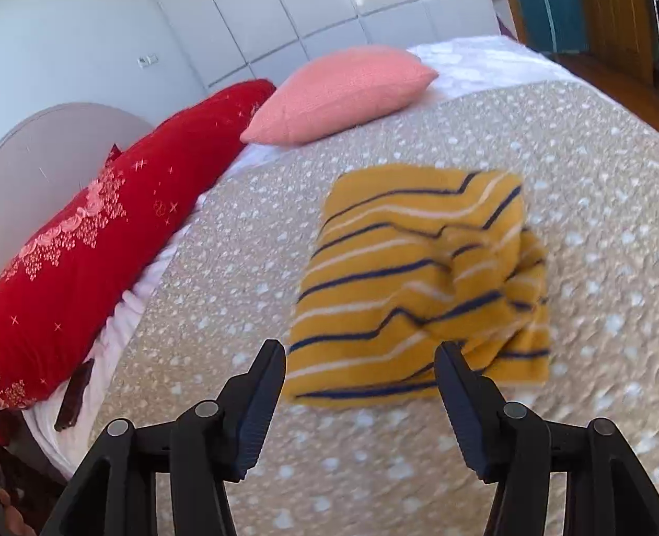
How far is pixel (101, 135) from where the picture was taken? 127.6 cm or so.
How far is pixel (399, 49) from where the picture was taken? 58.0 cm or so.
How far is pixel (447, 516) from where the picture was taken? 14.5 cm or so.
